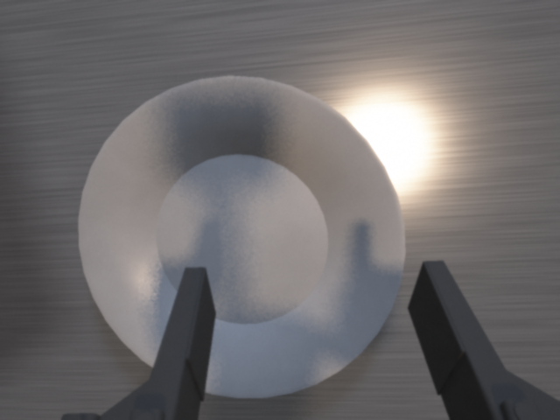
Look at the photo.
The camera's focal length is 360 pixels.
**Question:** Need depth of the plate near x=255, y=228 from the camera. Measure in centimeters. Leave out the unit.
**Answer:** 19.6

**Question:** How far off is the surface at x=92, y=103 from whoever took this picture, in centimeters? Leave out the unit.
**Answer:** 19.8

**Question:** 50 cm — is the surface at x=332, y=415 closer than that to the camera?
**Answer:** Yes.

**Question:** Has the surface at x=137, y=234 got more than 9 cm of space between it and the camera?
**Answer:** Yes.

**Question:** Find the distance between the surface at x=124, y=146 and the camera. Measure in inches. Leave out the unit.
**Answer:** 7.2

